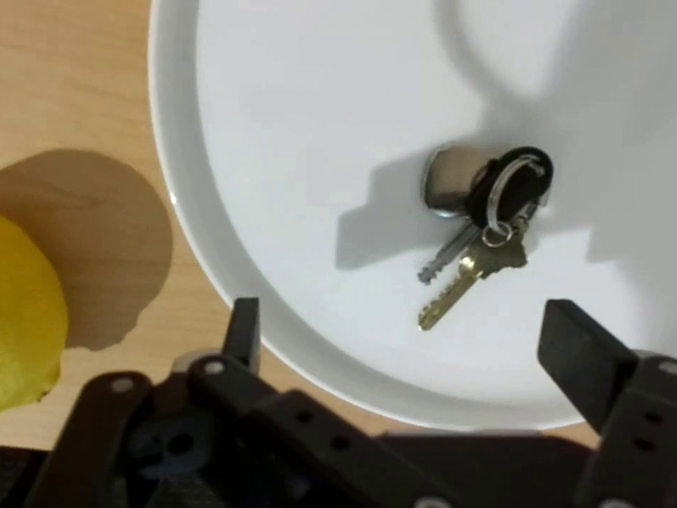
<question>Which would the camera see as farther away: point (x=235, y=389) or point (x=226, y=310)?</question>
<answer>point (x=226, y=310)</answer>
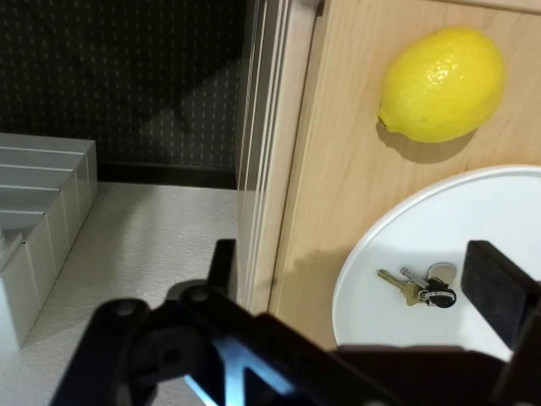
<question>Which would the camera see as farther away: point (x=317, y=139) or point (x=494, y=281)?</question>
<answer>point (x=317, y=139)</answer>
